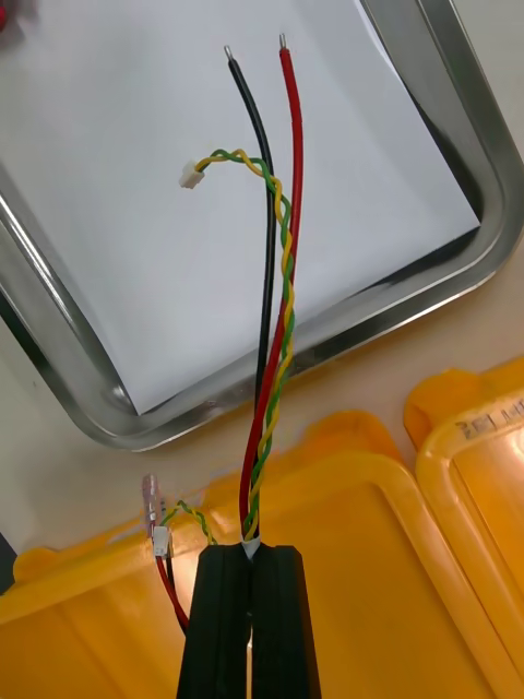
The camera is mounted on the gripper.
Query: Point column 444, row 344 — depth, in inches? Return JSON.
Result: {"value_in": 9.2}
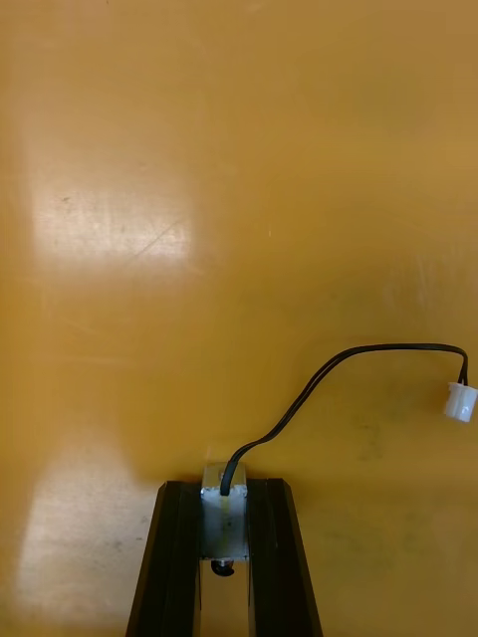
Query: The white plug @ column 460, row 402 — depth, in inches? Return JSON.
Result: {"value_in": 3.6}
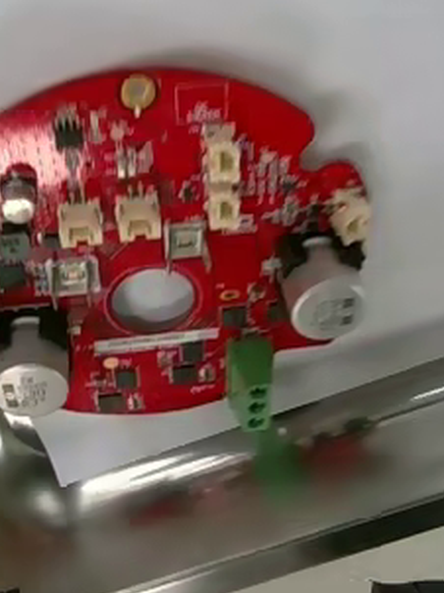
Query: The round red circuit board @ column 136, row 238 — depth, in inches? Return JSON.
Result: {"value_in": 6.0}
